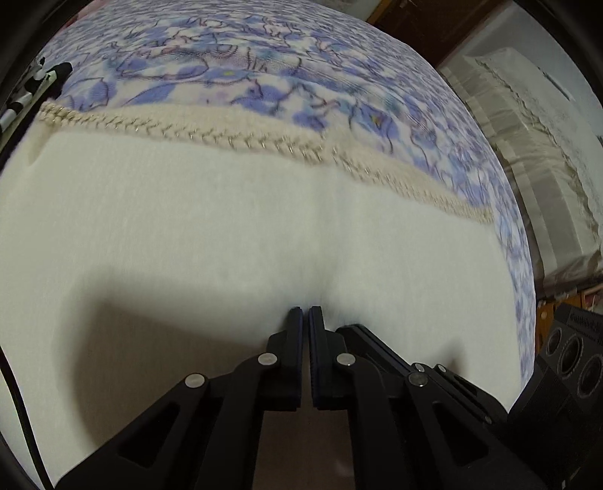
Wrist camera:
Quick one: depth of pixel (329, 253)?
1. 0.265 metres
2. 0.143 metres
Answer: 2
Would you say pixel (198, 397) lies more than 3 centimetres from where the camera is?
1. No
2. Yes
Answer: 2
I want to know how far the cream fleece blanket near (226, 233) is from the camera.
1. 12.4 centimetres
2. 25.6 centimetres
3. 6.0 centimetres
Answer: 1
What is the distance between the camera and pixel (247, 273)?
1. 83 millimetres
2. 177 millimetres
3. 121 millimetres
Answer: 3
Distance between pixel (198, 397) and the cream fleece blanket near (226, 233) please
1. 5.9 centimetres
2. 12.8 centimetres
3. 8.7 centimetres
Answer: 3
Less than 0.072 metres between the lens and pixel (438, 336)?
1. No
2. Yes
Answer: 1
